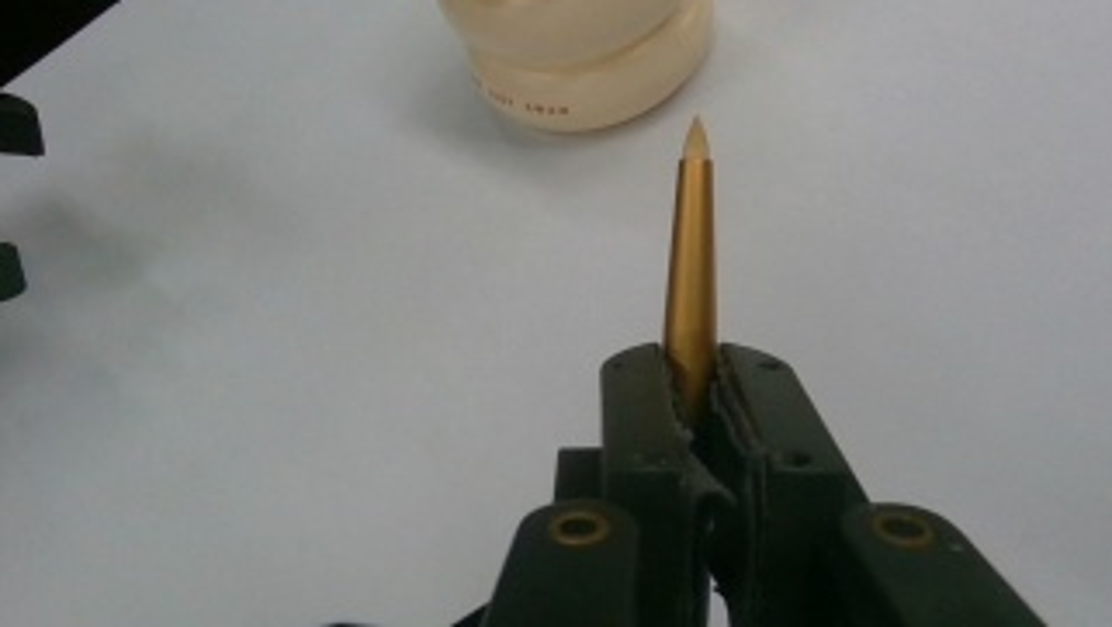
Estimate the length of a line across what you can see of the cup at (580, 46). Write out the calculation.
Real span ~ 9.3 cm
Edge pixels: (465, 46), (708, 46)
Span in pixels = 708 - 465 = 243 px
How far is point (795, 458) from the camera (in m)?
0.08
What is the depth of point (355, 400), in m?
0.27
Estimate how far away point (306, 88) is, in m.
0.36
